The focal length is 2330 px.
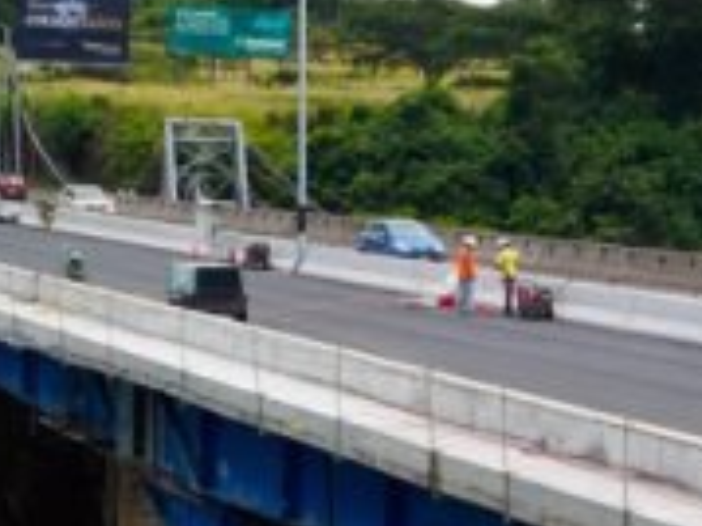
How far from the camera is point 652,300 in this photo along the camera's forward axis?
3584 cm

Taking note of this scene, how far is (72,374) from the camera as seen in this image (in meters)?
28.4

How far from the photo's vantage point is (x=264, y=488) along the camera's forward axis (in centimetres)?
2235

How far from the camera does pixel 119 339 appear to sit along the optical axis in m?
26.6

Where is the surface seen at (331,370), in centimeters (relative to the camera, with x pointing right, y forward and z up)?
(-17, 2150, -98)

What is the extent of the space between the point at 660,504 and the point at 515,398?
277 centimetres

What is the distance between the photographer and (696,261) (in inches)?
2369

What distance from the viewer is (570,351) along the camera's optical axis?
3108cm

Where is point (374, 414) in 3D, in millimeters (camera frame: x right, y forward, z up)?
(204, 19858, -1274)

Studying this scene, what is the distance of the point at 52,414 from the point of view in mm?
29449

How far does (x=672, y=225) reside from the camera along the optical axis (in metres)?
78.8

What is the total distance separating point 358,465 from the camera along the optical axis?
19871 mm

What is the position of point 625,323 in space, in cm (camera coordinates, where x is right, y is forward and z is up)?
(430, 3657, -94)
